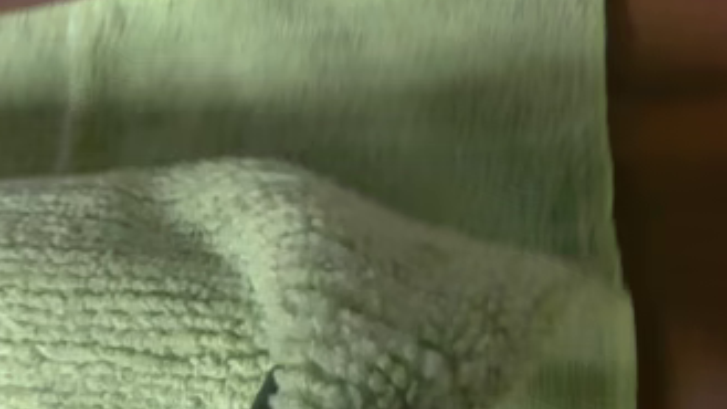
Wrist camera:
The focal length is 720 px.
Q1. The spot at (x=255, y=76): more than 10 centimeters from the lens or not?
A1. yep

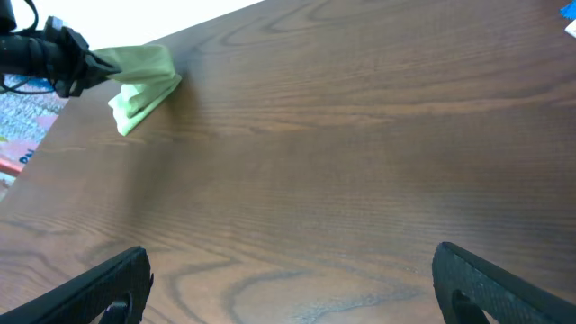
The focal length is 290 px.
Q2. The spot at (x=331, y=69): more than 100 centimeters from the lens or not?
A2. nope

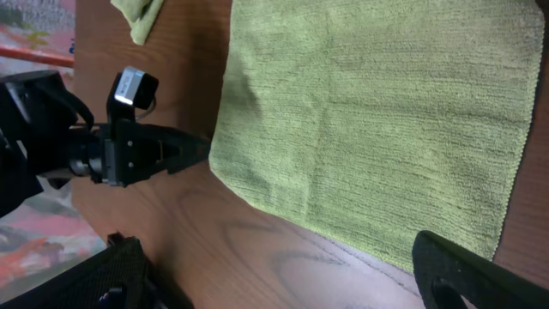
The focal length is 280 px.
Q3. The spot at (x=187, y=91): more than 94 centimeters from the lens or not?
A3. nope

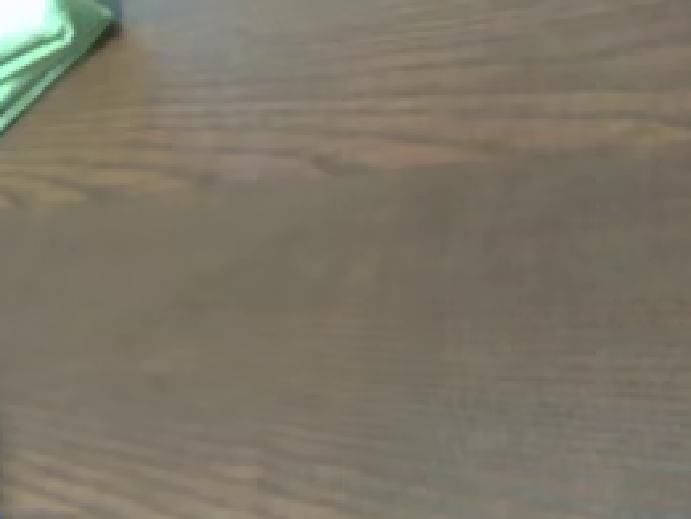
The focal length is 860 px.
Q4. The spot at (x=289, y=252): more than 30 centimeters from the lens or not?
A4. yep

